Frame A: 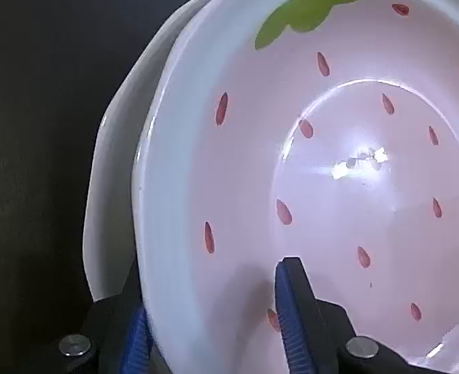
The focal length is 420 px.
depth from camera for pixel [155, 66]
0.113 m
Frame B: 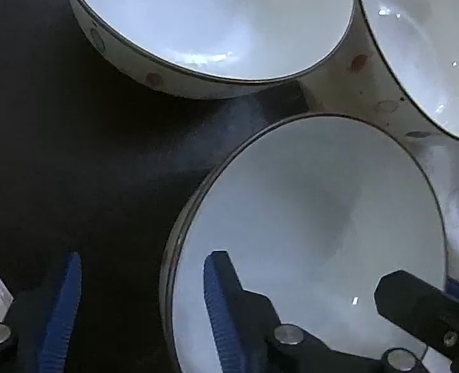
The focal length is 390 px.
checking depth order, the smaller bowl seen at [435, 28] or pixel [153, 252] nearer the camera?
Pixel [153, 252]
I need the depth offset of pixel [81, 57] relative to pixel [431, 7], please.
-0.052 m
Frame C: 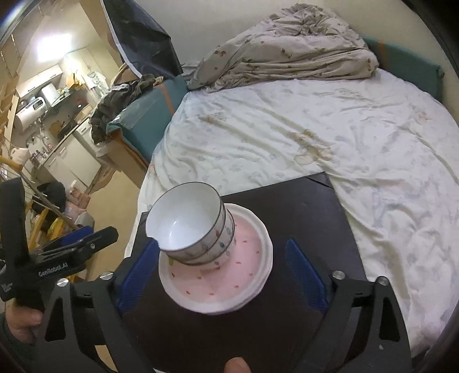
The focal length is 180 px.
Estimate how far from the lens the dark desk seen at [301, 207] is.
0.315 m
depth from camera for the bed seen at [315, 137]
0.394 m
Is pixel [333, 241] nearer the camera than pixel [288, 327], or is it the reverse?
Pixel [288, 327]
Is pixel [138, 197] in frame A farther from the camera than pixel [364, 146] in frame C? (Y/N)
N
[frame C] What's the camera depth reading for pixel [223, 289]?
0.248 m
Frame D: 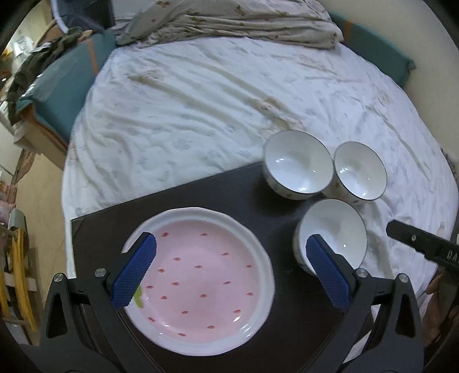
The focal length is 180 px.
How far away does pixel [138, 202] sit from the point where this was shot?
0.271 m
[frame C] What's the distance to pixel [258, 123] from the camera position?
0.542 m
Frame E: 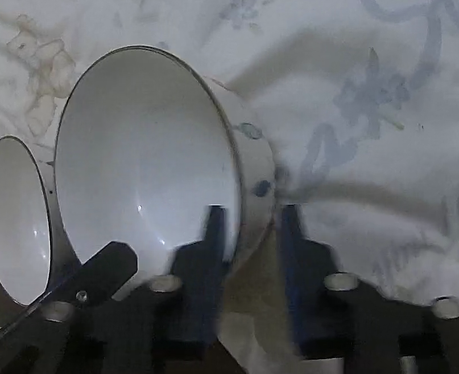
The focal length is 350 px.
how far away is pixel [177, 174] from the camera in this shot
0.172 m
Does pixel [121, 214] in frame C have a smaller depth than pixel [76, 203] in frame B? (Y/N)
N
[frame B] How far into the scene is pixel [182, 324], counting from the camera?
0.100 m
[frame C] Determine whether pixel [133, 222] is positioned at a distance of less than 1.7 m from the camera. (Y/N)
Y
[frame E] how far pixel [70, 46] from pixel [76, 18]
0.022 m
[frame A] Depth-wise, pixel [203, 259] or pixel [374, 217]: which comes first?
Pixel [203, 259]
